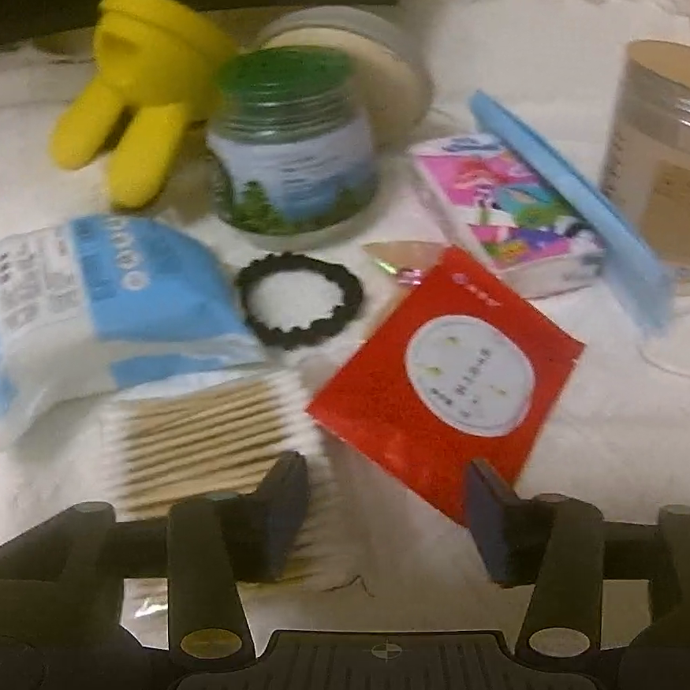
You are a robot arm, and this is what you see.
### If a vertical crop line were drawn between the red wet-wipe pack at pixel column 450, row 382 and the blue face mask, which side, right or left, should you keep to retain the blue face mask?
right

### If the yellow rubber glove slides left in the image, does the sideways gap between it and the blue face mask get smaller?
no

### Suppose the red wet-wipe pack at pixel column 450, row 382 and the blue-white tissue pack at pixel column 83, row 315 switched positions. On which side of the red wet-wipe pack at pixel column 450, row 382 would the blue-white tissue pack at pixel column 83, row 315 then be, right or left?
right

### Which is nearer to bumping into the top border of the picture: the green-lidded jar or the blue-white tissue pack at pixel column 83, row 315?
the green-lidded jar

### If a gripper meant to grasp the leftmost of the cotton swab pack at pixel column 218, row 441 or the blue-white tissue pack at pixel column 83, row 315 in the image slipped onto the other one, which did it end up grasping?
the cotton swab pack

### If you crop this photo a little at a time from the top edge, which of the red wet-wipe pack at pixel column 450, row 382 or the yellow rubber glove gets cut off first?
the yellow rubber glove

